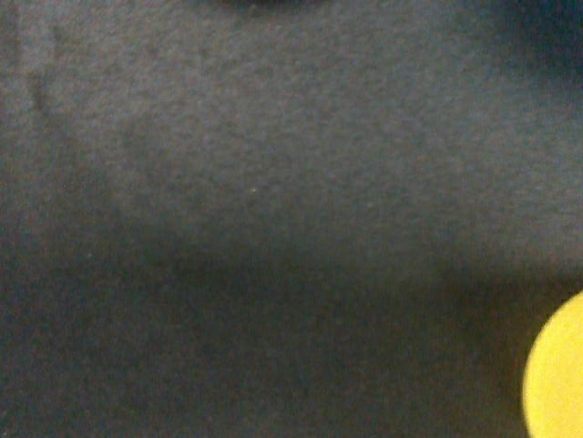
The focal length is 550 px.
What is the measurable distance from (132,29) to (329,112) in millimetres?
54

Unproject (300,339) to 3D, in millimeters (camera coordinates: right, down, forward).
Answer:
(2, 30, 140)

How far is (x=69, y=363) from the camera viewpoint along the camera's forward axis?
14.1 centimetres

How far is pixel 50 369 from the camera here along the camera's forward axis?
0.463 ft

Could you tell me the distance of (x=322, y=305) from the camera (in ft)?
0.458

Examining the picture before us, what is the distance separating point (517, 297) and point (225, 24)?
0.100 m

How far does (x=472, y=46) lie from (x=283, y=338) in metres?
0.087

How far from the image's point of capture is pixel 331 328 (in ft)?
0.458

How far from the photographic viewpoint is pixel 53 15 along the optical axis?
141 millimetres

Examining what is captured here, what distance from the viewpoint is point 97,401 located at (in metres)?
0.141

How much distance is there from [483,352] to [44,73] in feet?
0.428

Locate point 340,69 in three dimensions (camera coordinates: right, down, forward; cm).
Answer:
(1.2, -3.8, 14.0)

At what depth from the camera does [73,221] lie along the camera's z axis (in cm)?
14.1

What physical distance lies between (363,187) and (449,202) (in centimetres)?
2.2

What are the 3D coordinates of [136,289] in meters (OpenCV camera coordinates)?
(-0.040, 0.018, 0.141)

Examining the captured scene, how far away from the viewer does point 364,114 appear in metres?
0.140

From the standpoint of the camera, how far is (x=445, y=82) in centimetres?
13.9

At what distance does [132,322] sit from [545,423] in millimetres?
101
